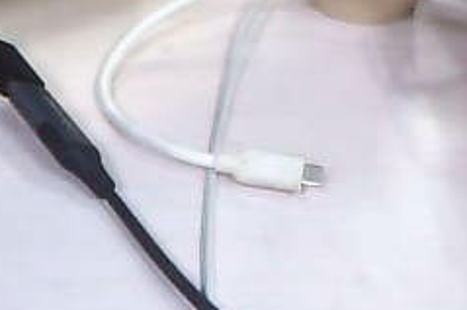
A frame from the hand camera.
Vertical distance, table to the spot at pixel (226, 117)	0 mm
